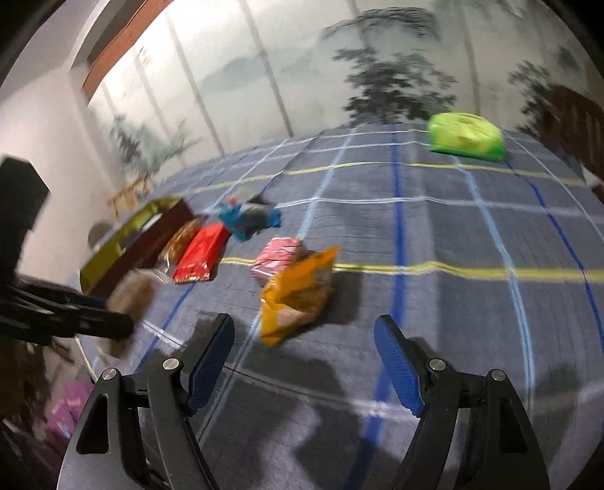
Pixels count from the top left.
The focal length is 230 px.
Estimate how far from the lens the surface at (108, 316) is.
(1) 90.8 centimetres
(2) 10.9 centimetres
(3) 44.9 centimetres
(4) 22.2 centimetres
2

Estimate how far from the lens the surface at (199, 181) is.
(1) 57.6 centimetres
(2) 97.5 centimetres
1

Estimate how far from the lens the surface at (372, 86) is.
(1) 440.3 centimetres
(2) 249.6 centimetres
(3) 141.5 centimetres
(4) 80.2 centimetres
4

Estimate how far from the lens the surface at (303, 177) is.
(1) 23.2 centimetres
(2) 36.5 centimetres
(3) 57.5 centimetres
(4) 14.8 centimetres
2

Estimate how far from the lens the surface at (411, 99) is.
(1) 170.9 centimetres
(2) 116.0 centimetres
(3) 78.8 centimetres
3

Estimate how far from the lens the surface at (156, 102) is.
(1) 116.4 centimetres
(2) 210.4 centimetres
(3) 64.4 centimetres
1

How far is the surface at (442, 237) from where the picture was taken?
(1) 9.3 centimetres
(2) 18.7 centimetres
(3) 37.7 centimetres
2

